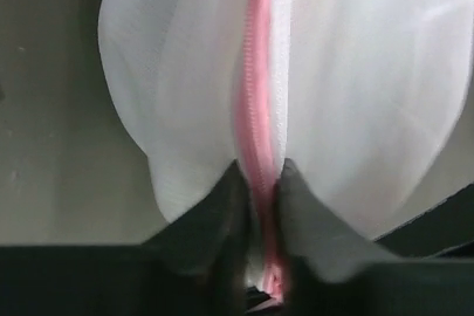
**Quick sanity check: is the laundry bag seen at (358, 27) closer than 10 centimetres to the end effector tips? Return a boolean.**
True

